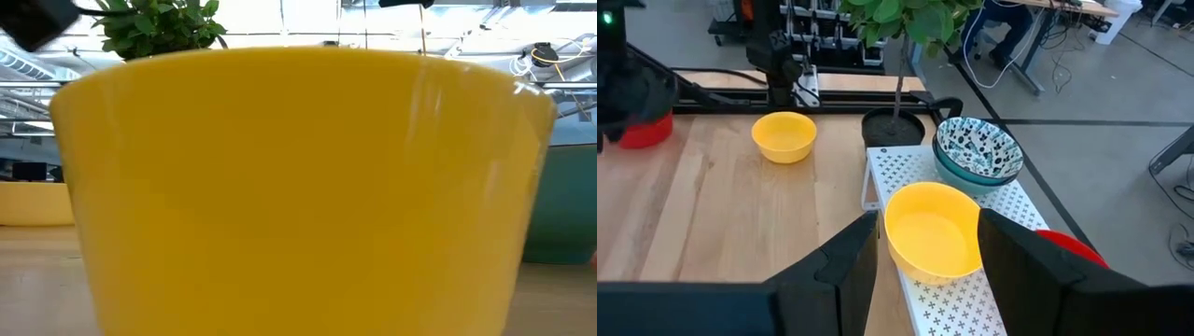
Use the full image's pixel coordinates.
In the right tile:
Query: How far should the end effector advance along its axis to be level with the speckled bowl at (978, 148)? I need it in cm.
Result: 33.4
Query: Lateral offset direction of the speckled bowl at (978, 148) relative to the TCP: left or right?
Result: right
